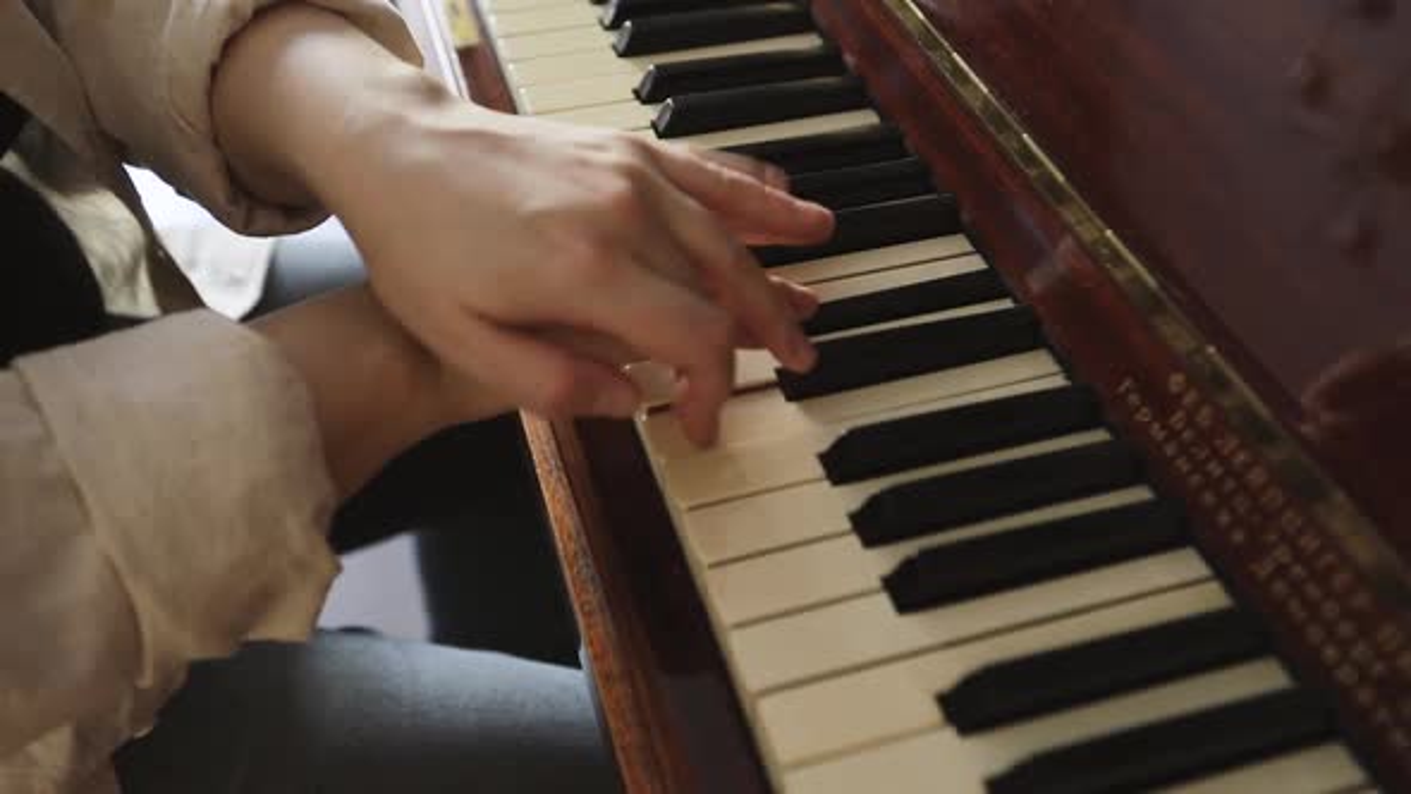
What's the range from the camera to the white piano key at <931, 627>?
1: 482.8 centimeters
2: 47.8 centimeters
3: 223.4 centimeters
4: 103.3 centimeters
2
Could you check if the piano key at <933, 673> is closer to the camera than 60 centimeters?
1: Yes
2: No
1
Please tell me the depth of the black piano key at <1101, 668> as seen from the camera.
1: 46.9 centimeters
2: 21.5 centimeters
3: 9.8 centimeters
1
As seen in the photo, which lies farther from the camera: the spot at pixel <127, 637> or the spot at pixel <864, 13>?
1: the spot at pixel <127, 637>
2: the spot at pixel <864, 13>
2
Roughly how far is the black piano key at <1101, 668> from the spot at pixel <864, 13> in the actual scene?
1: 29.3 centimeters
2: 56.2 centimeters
1
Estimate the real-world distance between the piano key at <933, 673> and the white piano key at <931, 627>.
1.5 centimeters
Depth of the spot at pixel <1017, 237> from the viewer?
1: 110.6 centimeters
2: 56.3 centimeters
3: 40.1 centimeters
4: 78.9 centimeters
2
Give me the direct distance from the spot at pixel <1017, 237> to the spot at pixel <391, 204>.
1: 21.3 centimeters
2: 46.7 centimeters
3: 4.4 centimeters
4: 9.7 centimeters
1
